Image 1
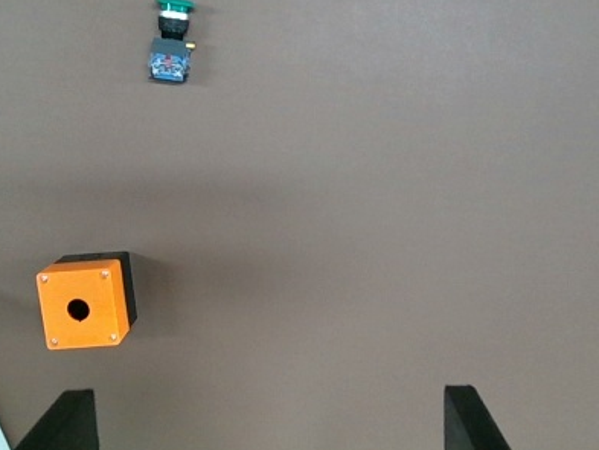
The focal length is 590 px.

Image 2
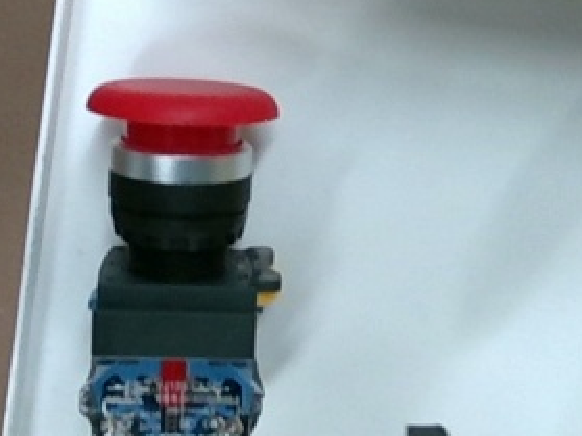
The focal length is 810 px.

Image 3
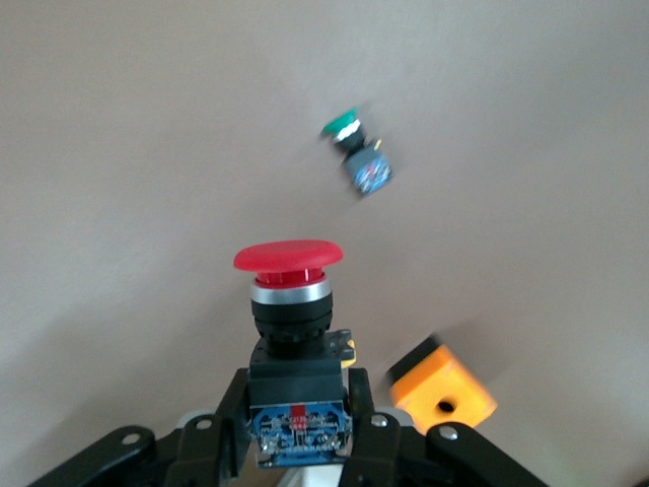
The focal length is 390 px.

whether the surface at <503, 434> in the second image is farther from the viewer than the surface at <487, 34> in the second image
yes
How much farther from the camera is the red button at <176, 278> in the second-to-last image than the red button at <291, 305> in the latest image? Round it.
3 cm
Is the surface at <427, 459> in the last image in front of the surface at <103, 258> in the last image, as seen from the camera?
yes
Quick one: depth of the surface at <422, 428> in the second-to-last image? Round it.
~15 cm
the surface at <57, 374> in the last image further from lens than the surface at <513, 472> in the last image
yes
